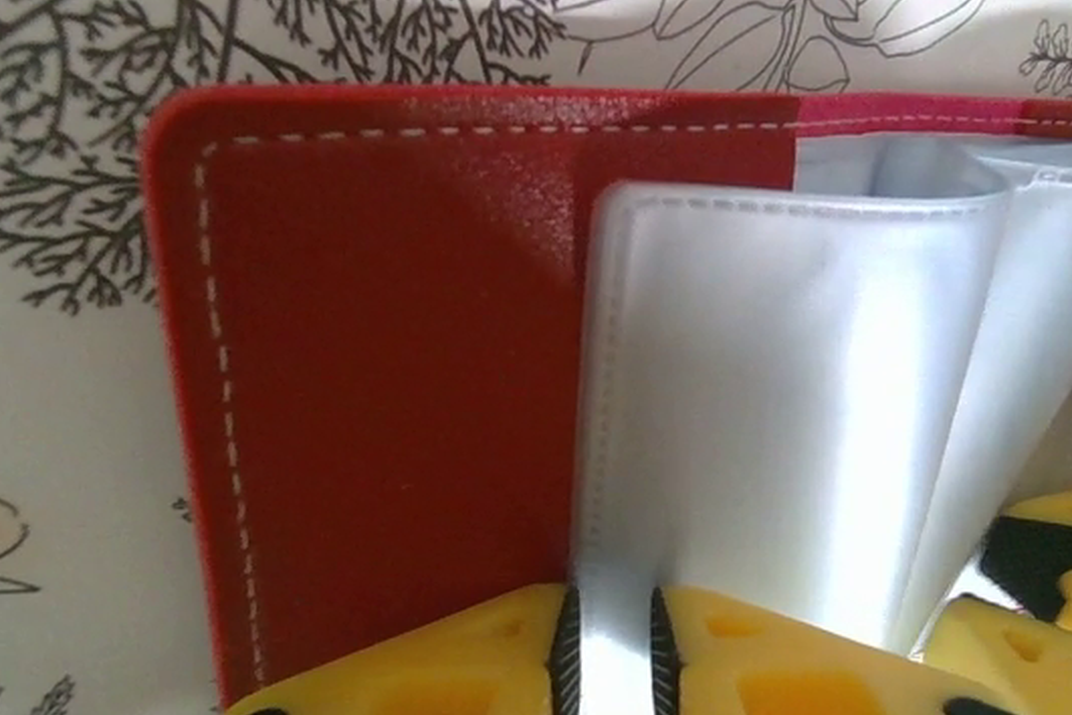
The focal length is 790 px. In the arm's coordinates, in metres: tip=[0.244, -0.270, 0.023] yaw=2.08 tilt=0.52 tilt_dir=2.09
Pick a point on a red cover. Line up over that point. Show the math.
Red cover: at (368, 249)
Going straight down, the gripper lands at: (617, 620)
Gap right in the image ≈ -0.021 m
Gap up in the image ≈ 0.050 m
Image right, in the arm's axes = (cos(yaw), sin(yaw)) = (cos(2.08), sin(2.08)) = (-0.487, 0.873)
Image up, in the arm's axes = (-sin(yaw), cos(yaw)) = (-0.873, -0.487)
Move = gap right × image right + gap up × image up = -0.021 × (-0.487, 0.873) + 0.050 × (-0.873, -0.487) = (-0.033, -0.043) m
Goal = tip + move = (0.244, -0.270) + (-0.033, -0.043) = (0.211, -0.313) m
Length of the move = √((-0.033)² + (-0.043)²) = 0.054 m
Already lined up (within 0.02 m)? 0.054 ≥ 0.02, so no
